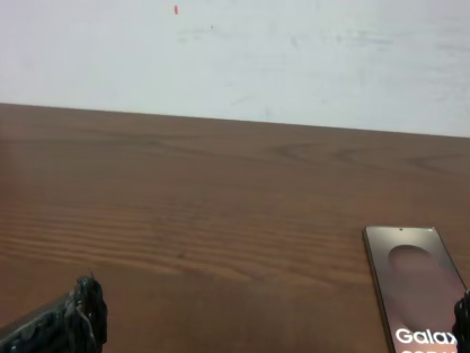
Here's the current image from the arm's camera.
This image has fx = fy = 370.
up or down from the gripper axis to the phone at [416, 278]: down
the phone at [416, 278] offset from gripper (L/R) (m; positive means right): 0.113
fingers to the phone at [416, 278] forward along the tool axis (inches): 7.1
